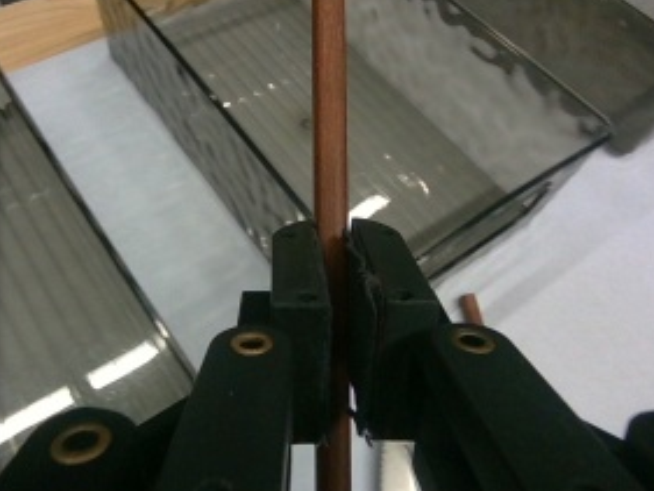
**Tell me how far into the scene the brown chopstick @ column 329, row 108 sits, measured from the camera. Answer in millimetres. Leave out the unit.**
104

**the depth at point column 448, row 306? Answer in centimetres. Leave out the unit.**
27.2

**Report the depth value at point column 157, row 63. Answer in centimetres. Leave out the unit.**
25.8

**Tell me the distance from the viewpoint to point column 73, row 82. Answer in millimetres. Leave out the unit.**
312

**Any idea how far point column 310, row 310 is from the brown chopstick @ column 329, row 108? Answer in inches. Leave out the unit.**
1.8

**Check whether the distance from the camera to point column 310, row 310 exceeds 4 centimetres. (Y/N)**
Y

